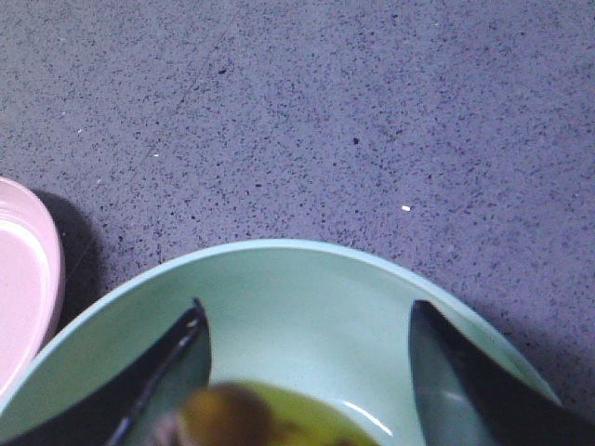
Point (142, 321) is 8 cm above the work surface.
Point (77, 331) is 9 cm above the work surface.
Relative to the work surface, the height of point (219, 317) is 6 cm.
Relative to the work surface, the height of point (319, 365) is 3 cm.
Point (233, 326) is 6 cm above the work surface.
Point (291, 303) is 7 cm above the work surface.
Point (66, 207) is 0 cm above the work surface.
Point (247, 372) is 3 cm above the work surface.
